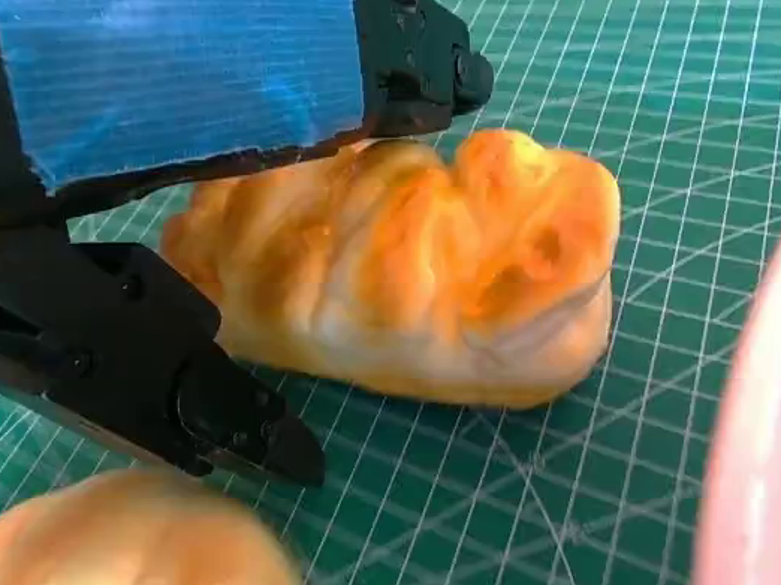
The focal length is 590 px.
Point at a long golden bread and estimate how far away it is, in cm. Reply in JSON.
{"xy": [412, 271], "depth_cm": 11.6}
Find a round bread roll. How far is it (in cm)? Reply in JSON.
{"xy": [114, 540], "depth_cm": 10.4}
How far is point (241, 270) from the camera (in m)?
0.13
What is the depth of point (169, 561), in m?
0.10
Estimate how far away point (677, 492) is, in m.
0.12
